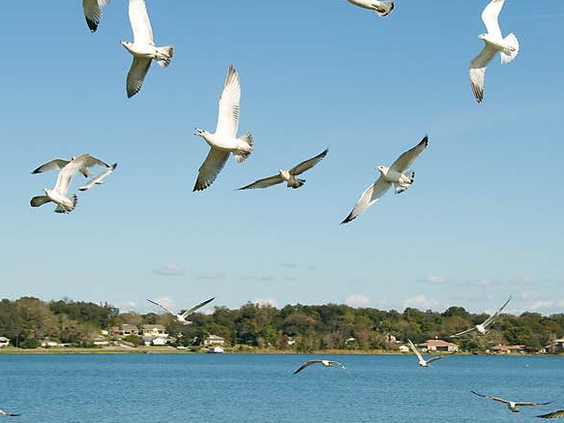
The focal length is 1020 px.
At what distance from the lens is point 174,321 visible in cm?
3347

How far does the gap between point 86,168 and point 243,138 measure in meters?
6.94

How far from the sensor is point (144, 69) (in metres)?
20.6

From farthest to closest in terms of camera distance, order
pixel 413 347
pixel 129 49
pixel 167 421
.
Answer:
1. pixel 167 421
2. pixel 413 347
3. pixel 129 49

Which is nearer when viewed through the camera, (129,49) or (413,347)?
(129,49)

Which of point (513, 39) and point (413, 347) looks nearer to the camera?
point (513, 39)

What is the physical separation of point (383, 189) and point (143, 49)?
253 inches

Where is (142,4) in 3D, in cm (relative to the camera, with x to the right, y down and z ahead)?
(-283, -421, 2094)

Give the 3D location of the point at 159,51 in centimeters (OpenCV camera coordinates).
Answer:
(-241, -313, 2018)

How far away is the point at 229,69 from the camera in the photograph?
2124cm

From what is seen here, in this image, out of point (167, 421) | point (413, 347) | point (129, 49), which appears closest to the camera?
point (129, 49)

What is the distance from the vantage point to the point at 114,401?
77.2 metres

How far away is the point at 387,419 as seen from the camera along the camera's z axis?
6194 cm

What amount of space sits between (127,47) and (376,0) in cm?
535

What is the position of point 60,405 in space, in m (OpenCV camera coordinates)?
(-15.70, 13.72, 73.08)

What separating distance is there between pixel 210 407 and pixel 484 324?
126 ft

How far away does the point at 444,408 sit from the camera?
70.4m

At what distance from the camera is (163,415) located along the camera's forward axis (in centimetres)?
6399

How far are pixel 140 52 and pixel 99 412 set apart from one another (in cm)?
4961

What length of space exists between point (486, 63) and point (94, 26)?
9397 mm

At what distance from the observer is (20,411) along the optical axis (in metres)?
67.7

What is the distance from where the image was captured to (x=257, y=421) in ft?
197
